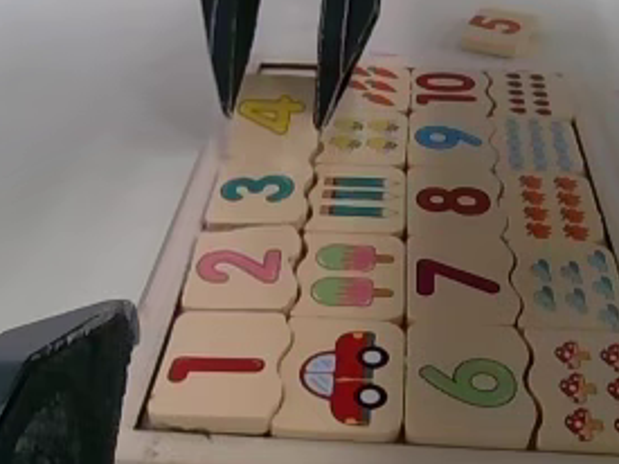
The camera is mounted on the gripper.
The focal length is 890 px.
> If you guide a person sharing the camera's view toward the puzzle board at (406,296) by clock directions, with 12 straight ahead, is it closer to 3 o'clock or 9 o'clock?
3 o'clock
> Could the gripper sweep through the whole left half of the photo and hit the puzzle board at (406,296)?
no
